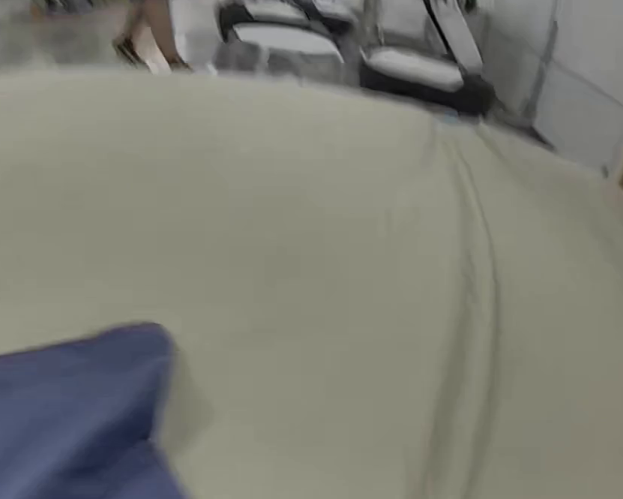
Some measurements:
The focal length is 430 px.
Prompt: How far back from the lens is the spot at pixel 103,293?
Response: I'd say 0.226 meters.

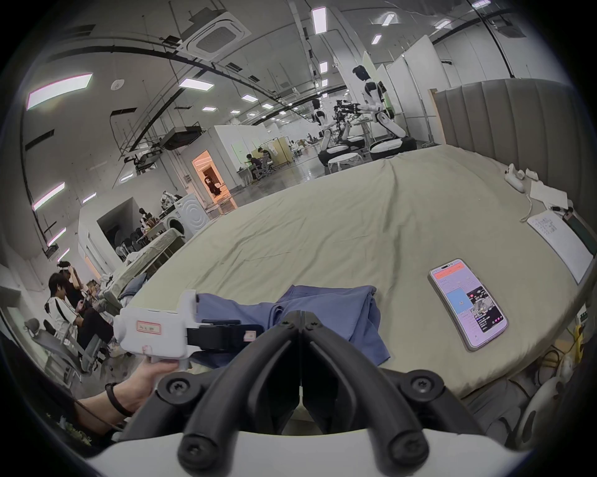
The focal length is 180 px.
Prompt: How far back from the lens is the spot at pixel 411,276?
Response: I'd say 0.253 meters.

